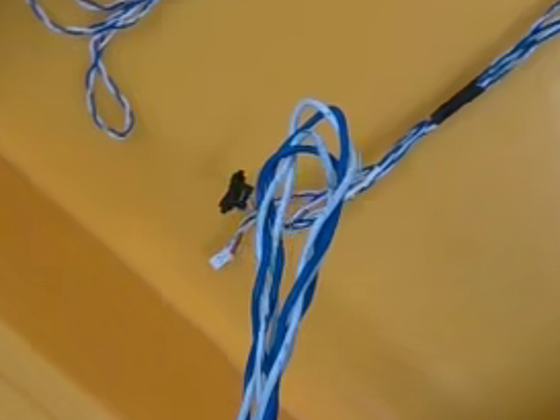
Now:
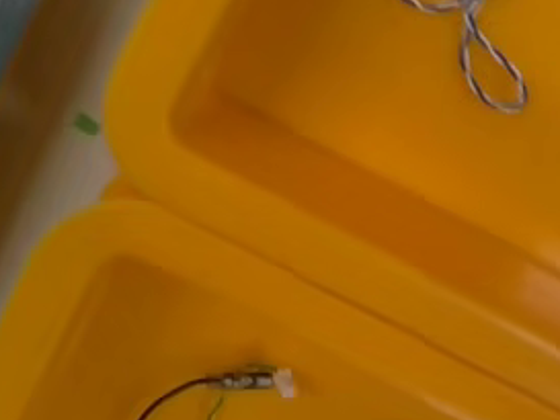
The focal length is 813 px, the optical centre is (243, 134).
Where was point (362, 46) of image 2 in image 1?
[2, 43]
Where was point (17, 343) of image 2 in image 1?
out of view
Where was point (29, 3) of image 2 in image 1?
out of view
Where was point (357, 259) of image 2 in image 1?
out of view
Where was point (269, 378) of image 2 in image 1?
out of view
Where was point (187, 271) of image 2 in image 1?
out of view
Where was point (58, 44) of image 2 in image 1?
out of view
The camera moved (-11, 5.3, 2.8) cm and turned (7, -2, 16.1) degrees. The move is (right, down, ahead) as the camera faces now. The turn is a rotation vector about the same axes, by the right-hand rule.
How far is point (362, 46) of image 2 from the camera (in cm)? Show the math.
Match in image 1: (2, 43)
Lens distortion: small
Without the rotation = (2, 43) rotated by (-7, 2, -16.1) degrees = (31, 207)
Parallax in x = 31 - 362 = -331 px
Pixels from centre = 31 - 243 = -212 px
Depth = (focal length · move right - pixels from centre · move ahead) / parallax = (813 · (-11) - (-212) · 2.8) / (-331) = (-8943 - (-593.6)) / (-331) = -8349.4 / (-331) = 25.2 cm
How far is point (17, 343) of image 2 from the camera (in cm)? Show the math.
Match in image 1: out of view, so can't triangulate
Depth ≈ 20.6 cm
